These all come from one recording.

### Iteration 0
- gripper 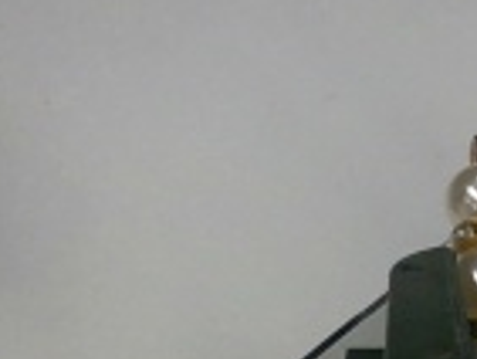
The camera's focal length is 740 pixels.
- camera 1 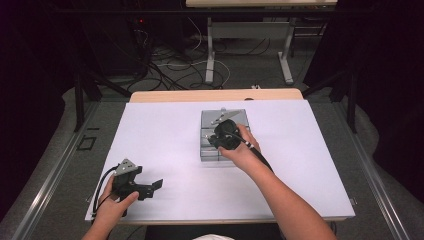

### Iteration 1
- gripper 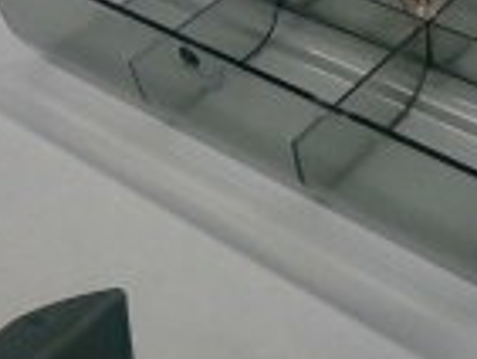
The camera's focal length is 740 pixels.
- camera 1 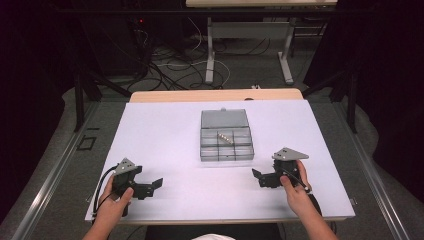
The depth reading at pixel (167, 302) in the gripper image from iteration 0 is 235 mm.
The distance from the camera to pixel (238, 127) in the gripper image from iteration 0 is 269 mm.
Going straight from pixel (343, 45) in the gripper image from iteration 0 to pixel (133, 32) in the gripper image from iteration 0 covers 82 mm.
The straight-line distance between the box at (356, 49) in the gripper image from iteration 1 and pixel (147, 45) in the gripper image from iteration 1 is 74 mm.
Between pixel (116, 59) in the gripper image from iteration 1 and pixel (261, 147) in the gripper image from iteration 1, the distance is 53 mm.
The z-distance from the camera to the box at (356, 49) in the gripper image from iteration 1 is 249 mm.
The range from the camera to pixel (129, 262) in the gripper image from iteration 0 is 247 mm.
